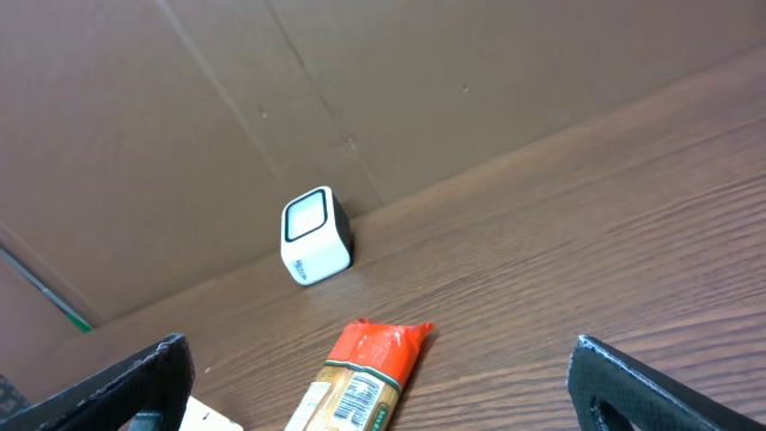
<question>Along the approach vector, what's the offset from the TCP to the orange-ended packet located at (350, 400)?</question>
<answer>13.5 cm forward.</answer>
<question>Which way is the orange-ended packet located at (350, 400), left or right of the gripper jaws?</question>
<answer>left</answer>
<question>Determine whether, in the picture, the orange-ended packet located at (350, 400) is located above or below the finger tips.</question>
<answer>Below.</answer>
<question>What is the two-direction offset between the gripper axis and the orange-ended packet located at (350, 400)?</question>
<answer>2.3 cm left, 17.8 cm down.</answer>
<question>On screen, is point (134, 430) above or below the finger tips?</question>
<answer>Below.</answer>
